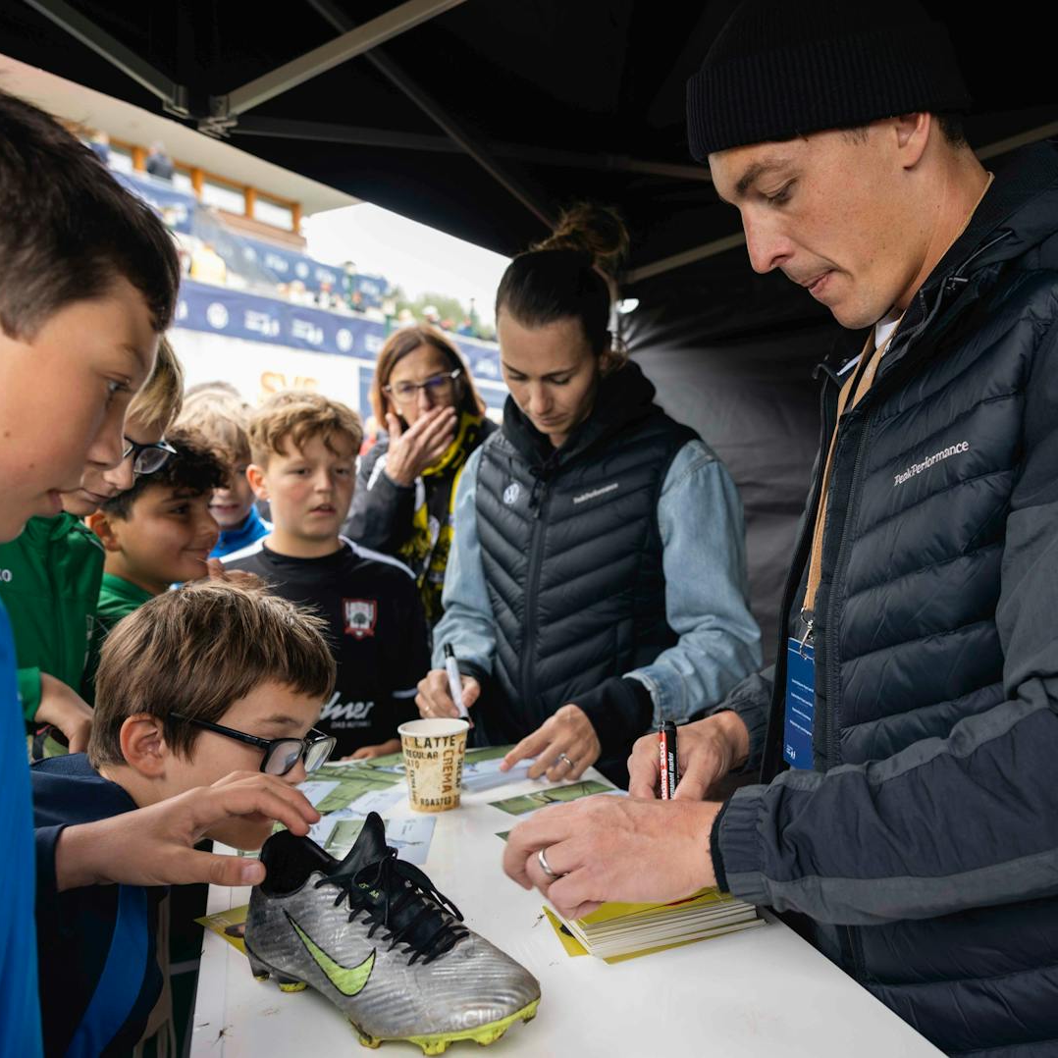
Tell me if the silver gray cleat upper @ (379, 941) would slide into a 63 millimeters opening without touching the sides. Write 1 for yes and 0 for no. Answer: 0
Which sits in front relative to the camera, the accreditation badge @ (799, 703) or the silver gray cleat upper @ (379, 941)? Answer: silver gray cleat upper
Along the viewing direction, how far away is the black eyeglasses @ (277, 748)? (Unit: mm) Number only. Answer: 1100
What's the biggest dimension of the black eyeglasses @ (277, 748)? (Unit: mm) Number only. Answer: 160
